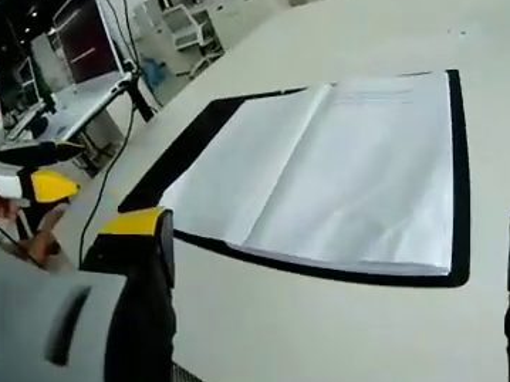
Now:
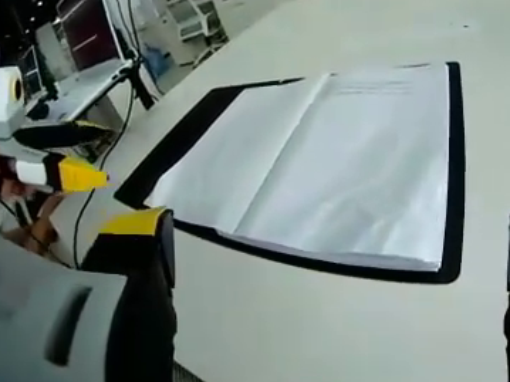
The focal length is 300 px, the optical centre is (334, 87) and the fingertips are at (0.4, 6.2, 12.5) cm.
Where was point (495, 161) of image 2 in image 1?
[497, 166]
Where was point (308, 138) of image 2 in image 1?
[314, 149]
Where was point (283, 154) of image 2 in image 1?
[289, 165]
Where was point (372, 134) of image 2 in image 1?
[376, 143]
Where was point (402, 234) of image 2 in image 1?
[412, 241]
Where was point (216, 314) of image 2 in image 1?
[229, 325]
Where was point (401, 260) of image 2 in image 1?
[412, 266]
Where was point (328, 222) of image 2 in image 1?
[338, 231]
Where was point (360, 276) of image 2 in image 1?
[370, 283]
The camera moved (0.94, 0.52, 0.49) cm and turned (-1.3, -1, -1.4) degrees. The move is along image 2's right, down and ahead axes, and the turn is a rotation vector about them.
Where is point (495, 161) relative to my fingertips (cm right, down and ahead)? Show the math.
Same point in image 1: (497, 166)
Lens distortion: too large to triangulate
Depth ~ 24.7 cm
Right of the camera ~ 15.1 cm
Down from the camera ~ 6.9 cm
Offset = (right, down, depth) - fingertips = (15.1, 6.9, 24.7) - (0.4, 6.2, 12.5) = (14.7, 0.7, 12.2) cm
Between the fingers? no
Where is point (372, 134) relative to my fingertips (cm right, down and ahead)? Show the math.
Same point in image 1: (376, 143)
Lens distortion: small
Corrected for the turn = (376, 143) rotated by (1.3, 1, 1.4) degrees = (380, 137)
Parallax in x = 380 - 372 = 8 px, too small to triangulate
Depth ~ 32.3 cm
Right of the camera = (x - centre x) * depth / focal length = (372 - 334) * 32.3 / 300 = 4.1 cm
Down from the camera = (y - centre y) * depth / focal length = (134 - 87) * 32.3 / 300 = 5.1 cm
Offset = (right, down, depth) - fingertips = (4.1, 5.1, 32.3) - (0.4, 6.2, 12.5) = (3.7, -1.1, 19.8) cm
Between the fingers? no
